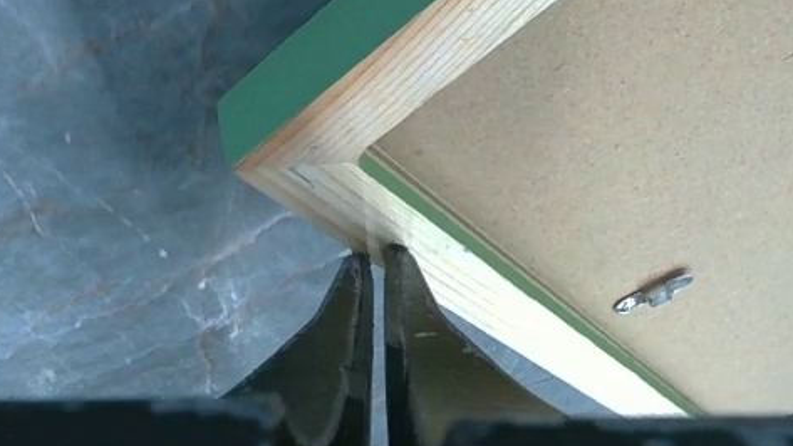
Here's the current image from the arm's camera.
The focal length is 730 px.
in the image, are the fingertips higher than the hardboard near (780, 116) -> No.
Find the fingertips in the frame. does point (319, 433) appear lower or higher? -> Lower.
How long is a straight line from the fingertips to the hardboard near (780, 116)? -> 106 millimeters.
